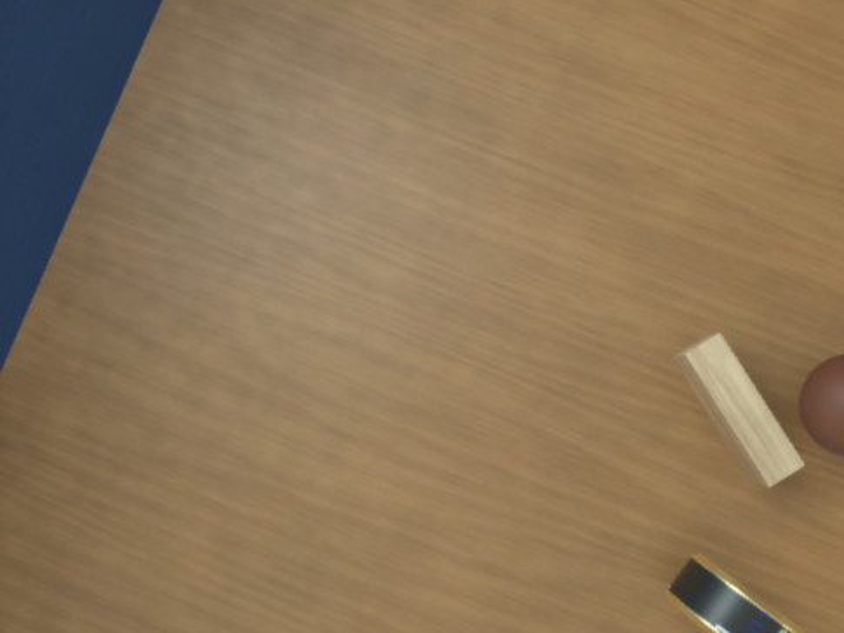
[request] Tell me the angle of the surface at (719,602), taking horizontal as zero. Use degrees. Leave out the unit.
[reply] 32
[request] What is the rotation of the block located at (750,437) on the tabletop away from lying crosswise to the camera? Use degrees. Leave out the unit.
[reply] 58
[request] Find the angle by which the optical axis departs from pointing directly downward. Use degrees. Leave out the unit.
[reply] 6
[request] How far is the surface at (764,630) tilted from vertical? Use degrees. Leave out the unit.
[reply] 81
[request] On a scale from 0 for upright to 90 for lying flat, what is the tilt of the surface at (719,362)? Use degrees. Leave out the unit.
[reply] 90
